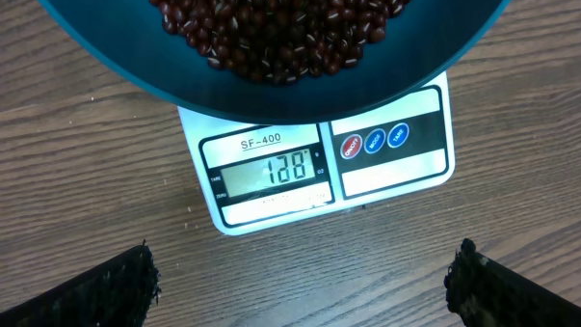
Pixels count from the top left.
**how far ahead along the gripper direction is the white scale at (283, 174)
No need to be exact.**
9 centimetres from the fingertips.

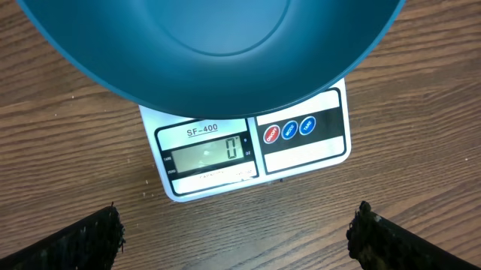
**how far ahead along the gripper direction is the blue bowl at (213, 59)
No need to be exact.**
11 centimetres from the fingertips.

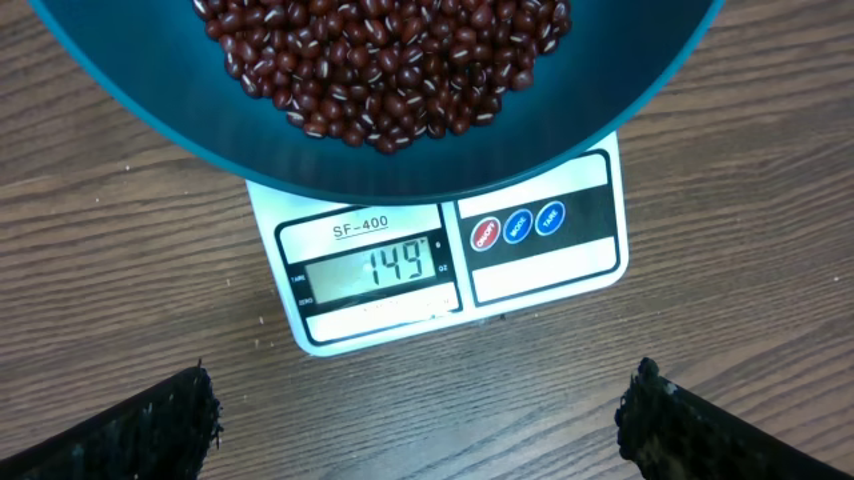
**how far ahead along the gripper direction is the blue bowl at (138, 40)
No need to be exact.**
5 centimetres from the fingertips.

